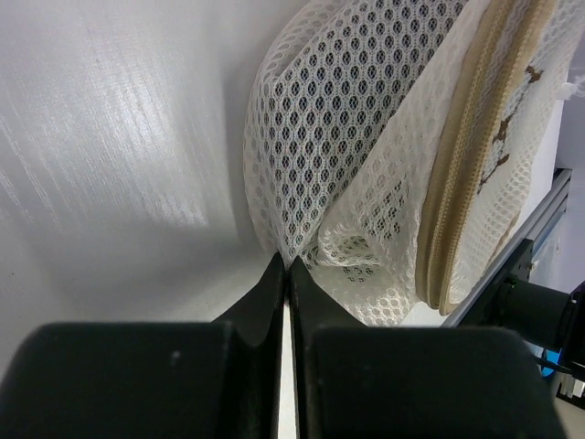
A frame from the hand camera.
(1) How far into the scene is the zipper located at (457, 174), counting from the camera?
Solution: About 106 millimeters
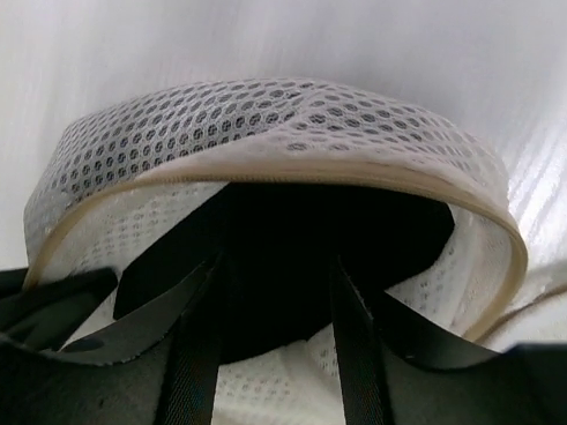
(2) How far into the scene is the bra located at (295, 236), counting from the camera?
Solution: About 168 millimeters
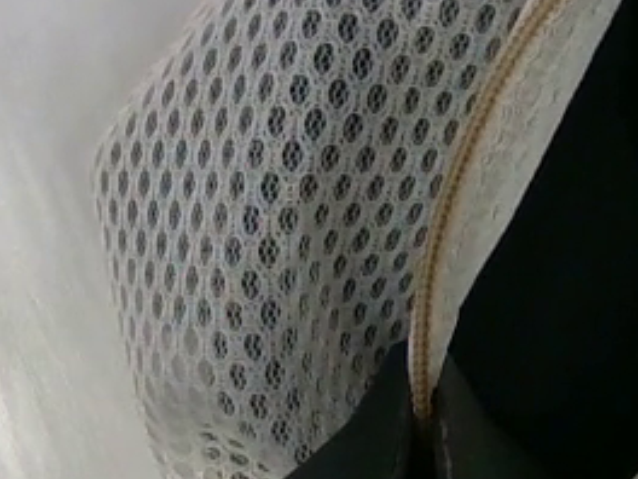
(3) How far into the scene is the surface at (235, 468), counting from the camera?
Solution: About 154 millimeters
